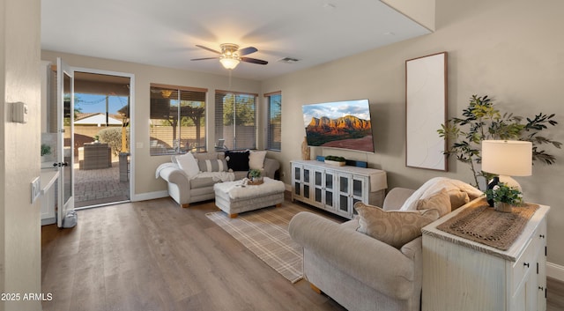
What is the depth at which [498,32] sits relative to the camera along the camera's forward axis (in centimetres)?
281

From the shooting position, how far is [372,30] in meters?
3.34

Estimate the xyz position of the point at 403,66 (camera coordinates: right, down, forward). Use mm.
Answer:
(1742, -1280, 3727)

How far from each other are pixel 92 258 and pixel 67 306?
0.86 metres

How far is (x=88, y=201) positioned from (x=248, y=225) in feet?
11.8

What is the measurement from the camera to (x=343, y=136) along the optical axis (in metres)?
4.38

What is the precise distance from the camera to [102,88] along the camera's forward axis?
7.66 metres

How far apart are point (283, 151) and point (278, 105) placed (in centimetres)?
116

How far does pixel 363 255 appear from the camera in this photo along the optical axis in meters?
1.65

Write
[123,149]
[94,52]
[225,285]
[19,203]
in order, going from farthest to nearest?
[123,149] → [94,52] → [225,285] → [19,203]

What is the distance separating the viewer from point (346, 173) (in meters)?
4.00

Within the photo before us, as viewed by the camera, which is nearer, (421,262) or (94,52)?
(421,262)

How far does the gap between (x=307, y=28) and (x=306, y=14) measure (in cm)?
39

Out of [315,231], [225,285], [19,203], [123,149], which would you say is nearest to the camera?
[19,203]

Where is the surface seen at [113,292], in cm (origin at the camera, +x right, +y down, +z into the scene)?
(-151, 122, 231)

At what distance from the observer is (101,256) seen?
2945 millimetres

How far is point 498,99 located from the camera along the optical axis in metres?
2.85

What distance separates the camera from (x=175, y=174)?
466cm

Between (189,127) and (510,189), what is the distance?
5.57 meters

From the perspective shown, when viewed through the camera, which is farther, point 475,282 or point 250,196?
point 250,196

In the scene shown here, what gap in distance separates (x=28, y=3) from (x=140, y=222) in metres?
3.38

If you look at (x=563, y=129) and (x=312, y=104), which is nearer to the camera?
(x=563, y=129)

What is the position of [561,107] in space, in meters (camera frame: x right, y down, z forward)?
(2.65, -0.45, 2.46)
